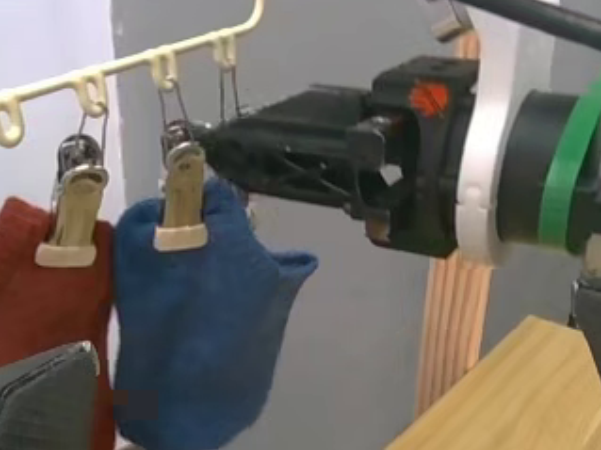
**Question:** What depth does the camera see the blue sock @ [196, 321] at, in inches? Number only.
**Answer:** 10.9

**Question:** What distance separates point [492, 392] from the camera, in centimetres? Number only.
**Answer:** 49.4

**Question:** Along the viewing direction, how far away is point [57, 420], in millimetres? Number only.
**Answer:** 87

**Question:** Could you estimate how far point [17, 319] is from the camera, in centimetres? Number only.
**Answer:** 23.6

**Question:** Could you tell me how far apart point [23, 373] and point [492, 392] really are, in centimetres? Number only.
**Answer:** 44.9

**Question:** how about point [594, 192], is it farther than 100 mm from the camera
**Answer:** yes

